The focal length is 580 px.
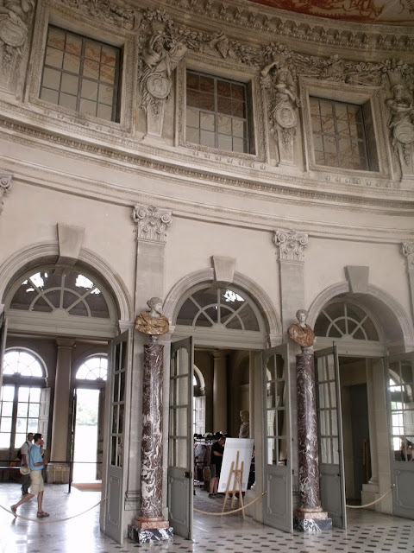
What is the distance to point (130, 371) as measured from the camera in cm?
889

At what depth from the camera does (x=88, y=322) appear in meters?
9.24

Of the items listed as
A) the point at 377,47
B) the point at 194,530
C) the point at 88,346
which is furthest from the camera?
the point at 88,346

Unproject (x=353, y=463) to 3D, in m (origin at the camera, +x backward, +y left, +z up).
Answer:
(-13.21, -3.31, -4.23)

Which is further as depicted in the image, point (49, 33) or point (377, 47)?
point (377, 47)

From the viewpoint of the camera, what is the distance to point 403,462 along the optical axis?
34.4 ft

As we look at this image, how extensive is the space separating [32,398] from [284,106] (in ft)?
38.1

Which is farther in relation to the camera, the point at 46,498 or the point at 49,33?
the point at 46,498

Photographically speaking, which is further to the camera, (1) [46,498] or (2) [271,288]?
(1) [46,498]

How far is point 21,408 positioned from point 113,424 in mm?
9703

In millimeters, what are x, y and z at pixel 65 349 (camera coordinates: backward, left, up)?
(-17375, 4223, -2169)

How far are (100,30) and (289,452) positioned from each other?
785 centimetres

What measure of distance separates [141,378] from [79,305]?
88.6 inches

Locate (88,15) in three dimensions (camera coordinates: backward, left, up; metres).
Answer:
(-10.20, 2.07, 4.55)

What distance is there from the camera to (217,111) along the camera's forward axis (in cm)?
1138

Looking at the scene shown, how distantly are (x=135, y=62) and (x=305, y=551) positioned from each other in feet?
27.3

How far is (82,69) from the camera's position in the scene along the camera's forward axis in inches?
405

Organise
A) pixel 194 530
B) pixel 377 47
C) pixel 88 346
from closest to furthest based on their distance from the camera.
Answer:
pixel 194 530 → pixel 377 47 → pixel 88 346

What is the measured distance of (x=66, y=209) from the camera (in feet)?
30.1

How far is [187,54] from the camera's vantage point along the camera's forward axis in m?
11.0

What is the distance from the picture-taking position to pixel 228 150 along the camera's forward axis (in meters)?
10.9

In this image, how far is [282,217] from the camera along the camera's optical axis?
10734mm

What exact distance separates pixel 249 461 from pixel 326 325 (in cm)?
289
